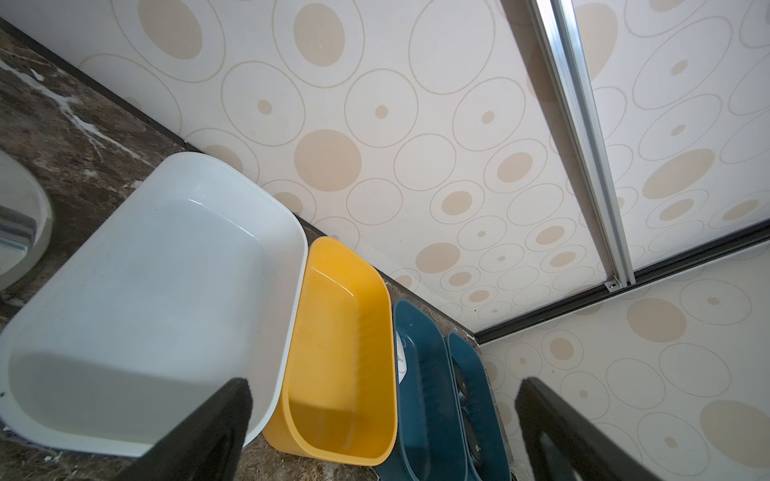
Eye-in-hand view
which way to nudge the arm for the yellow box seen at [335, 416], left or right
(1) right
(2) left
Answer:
2
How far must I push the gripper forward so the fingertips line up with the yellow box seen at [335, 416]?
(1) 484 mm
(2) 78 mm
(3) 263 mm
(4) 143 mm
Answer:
4
